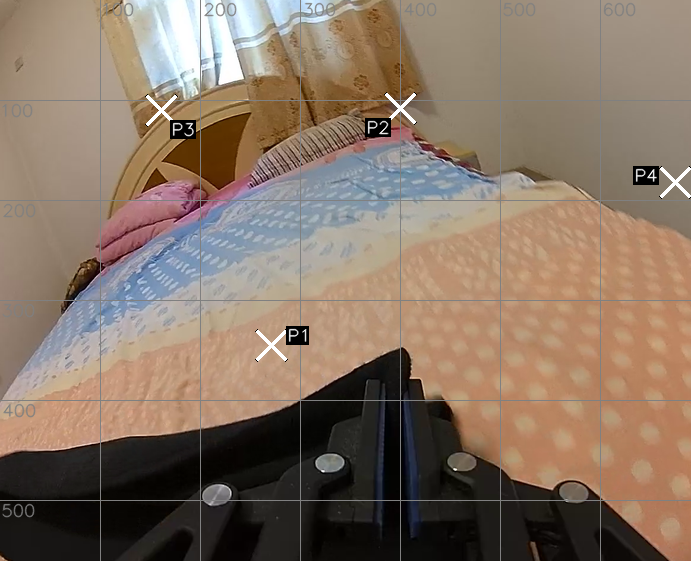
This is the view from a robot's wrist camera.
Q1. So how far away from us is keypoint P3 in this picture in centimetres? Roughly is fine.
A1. 172 cm

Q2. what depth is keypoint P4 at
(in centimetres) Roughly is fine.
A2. 77 cm

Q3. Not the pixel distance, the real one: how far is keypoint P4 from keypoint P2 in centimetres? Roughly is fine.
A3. 141 cm

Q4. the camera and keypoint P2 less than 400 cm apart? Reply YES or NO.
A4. YES

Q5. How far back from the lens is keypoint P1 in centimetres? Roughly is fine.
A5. 39 cm

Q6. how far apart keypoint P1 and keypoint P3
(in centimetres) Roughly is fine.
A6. 194 cm

